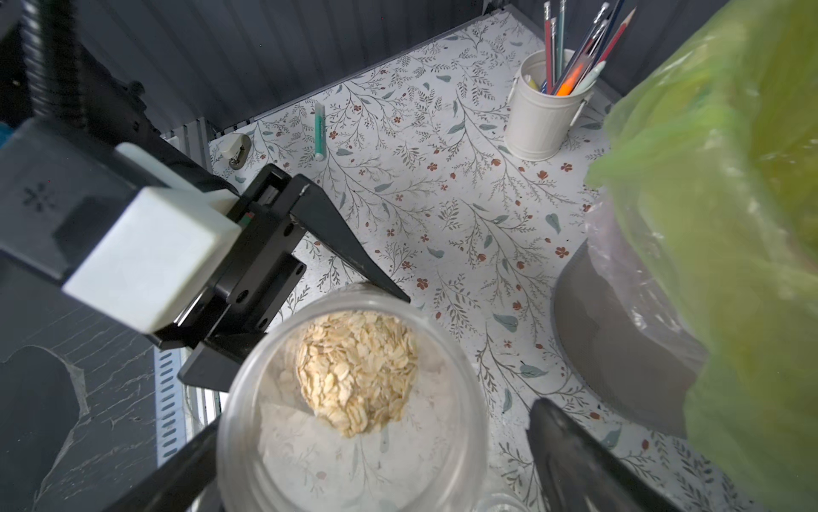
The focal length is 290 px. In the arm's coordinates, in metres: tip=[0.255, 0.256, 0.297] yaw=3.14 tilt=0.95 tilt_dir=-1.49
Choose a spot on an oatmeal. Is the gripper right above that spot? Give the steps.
Oatmeal: at (358, 368)
Spot straight below the gripper: (405, 414)
Offset right in the picture ~ -0.021 m
Offset up in the picture ~ 0.017 m
Picture right, in the arm's axes = (cos(yaw), sin(yaw)) = (cos(3.14), sin(3.14)) = (-1.000, 0.002)
Picture up, in the arm's axes = (-sin(yaw), cos(yaw)) = (-0.002, -1.000)
Move = offset right * picture right + offset up * picture up = -0.021 * (-1.000, 0.002) + 0.017 * (-0.002, -1.000) = (0.021, -0.017) m
New position = tip + move = (0.255, 0.256) + (0.021, -0.017) = (0.276, 0.239) m
Length of the move = sqrt(0.021**2 + (-0.017)**2) = 0.027 m
Lined up (within 0.02 m)? 0.027 >= 0.02, so no
